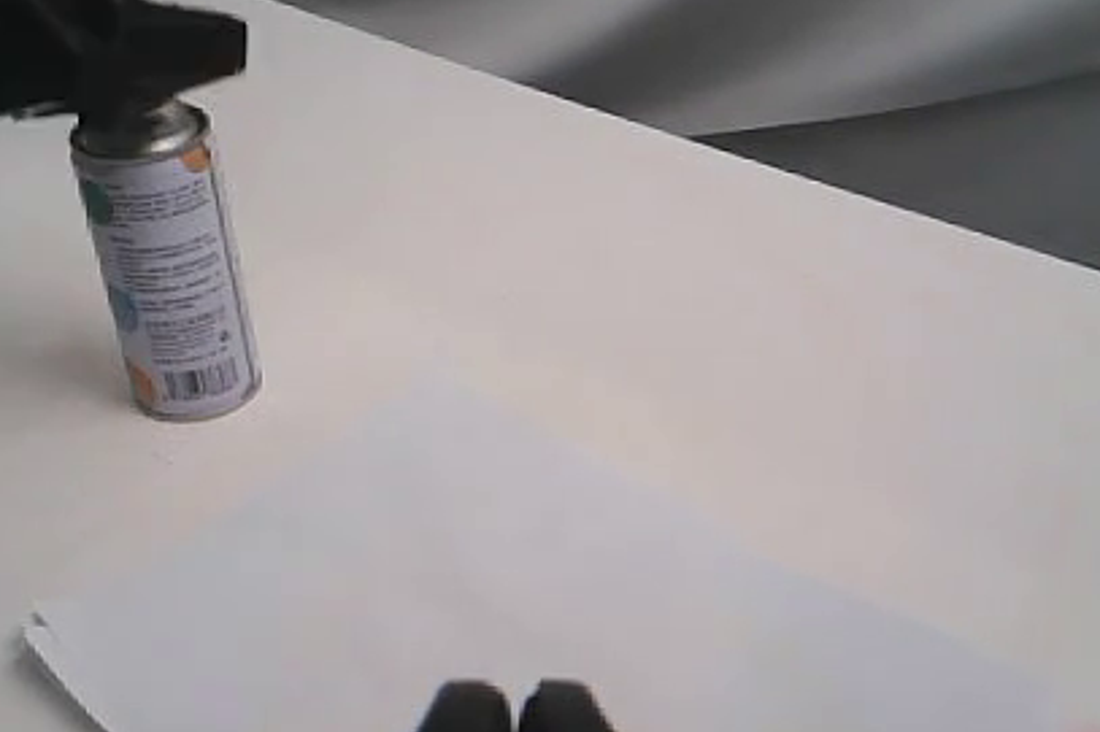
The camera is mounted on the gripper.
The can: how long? 5.5in
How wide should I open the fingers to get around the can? 2.2in
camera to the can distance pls 21.0in
